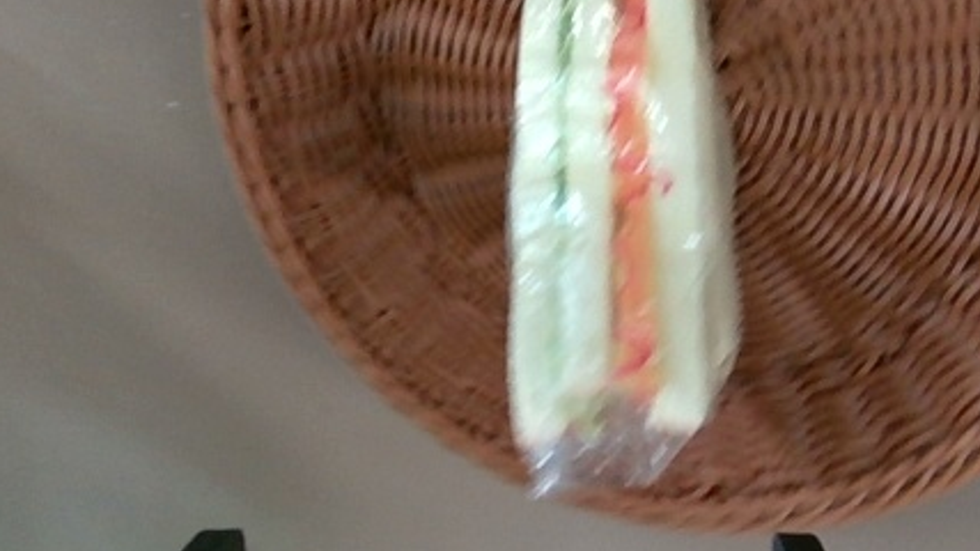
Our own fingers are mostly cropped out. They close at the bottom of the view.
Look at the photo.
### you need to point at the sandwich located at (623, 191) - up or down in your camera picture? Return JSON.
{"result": "up"}

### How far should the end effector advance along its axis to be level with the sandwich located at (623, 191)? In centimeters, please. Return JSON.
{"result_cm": 7.2}

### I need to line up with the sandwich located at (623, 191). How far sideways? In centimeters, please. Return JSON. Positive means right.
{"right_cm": 2.3}

